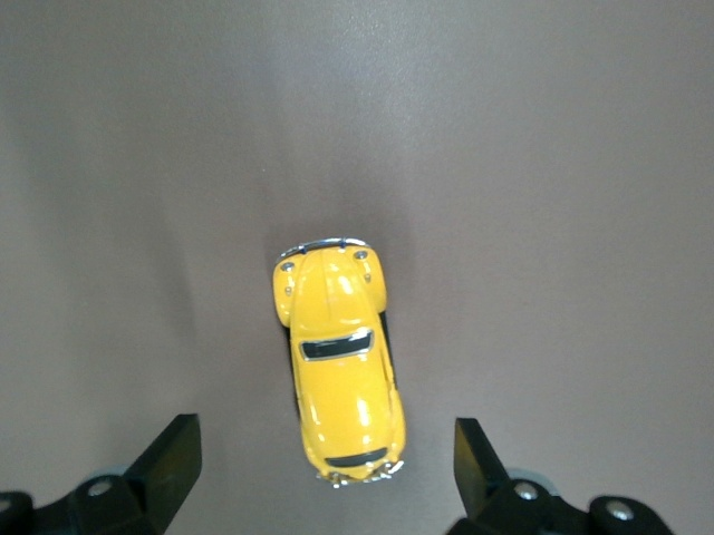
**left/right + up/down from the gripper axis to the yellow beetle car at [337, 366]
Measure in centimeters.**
right 0.2 centimeters / up 2.0 centimeters

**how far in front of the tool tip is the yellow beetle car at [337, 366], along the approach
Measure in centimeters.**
~1.1 centimeters

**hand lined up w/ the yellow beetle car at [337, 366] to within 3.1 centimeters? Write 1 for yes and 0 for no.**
1

